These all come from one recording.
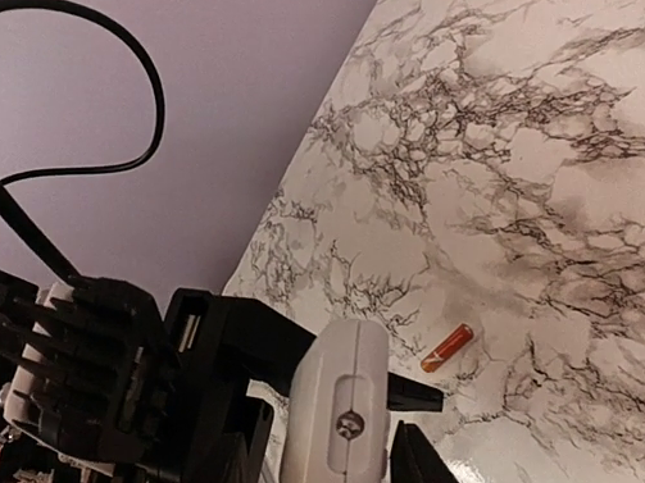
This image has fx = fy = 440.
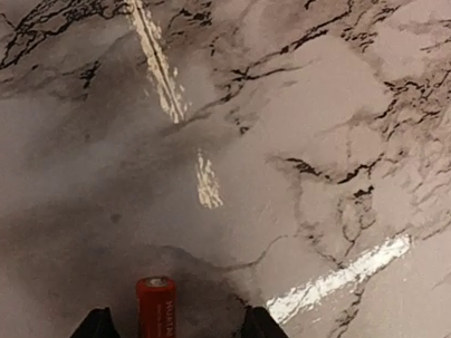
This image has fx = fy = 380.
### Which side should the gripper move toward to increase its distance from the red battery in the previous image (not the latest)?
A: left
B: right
A: left

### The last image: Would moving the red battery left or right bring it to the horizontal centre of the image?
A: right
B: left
A: right

